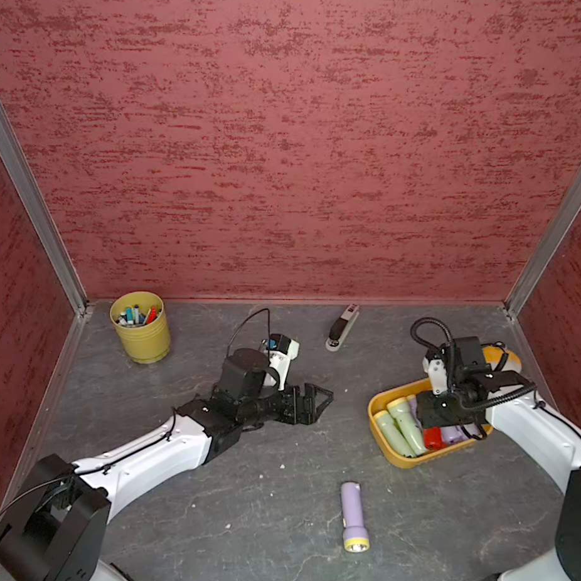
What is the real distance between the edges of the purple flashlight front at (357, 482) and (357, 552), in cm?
12.4
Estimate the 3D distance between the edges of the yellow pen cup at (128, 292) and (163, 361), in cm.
17.5
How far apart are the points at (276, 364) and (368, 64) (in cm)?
55.5
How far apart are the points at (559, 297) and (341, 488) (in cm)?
70.6
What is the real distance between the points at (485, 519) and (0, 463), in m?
0.971
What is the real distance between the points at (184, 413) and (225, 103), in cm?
59.6
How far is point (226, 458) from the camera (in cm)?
94.7
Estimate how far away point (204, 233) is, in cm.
108.8
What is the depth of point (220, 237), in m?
1.096
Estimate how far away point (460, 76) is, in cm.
82.3
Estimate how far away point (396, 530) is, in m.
0.860
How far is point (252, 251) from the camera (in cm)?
113.2
